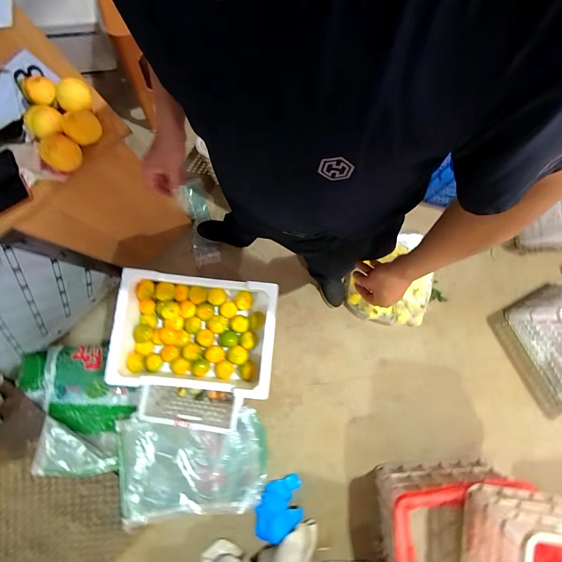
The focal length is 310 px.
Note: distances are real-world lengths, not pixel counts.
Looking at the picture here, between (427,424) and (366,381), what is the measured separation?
1.012 ft

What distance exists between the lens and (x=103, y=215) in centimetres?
88.9

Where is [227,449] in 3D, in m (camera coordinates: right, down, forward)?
(-0.219, 0.692, 1.265)

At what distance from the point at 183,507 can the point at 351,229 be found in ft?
4.601

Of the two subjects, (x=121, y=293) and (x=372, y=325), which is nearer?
(x=121, y=293)

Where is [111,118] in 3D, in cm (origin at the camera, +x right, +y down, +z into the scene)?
(-42.0, -40.3, 76.3)

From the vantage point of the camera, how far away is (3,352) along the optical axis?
3.588 feet

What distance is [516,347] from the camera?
133.3 cm

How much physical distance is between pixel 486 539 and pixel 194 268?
4.520 ft

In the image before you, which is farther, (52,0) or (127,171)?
(52,0)

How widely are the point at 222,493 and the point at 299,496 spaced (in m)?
0.308

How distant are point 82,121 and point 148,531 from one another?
59.40 inches

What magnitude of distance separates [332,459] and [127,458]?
0.828 meters

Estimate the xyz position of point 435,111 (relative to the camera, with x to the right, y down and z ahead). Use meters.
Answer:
(0.092, -0.102, 0.184)

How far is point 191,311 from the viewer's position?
104.2 centimetres

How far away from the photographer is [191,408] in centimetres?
118.7

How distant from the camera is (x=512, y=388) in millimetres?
1338

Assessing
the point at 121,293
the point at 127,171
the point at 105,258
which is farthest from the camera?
the point at 105,258

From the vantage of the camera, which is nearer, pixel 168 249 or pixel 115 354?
pixel 115 354

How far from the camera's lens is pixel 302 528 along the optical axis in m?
1.232

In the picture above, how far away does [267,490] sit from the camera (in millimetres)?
1236

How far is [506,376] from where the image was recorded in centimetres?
133.6

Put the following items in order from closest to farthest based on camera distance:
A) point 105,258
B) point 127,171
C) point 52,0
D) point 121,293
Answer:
point 127,171, point 121,293, point 105,258, point 52,0
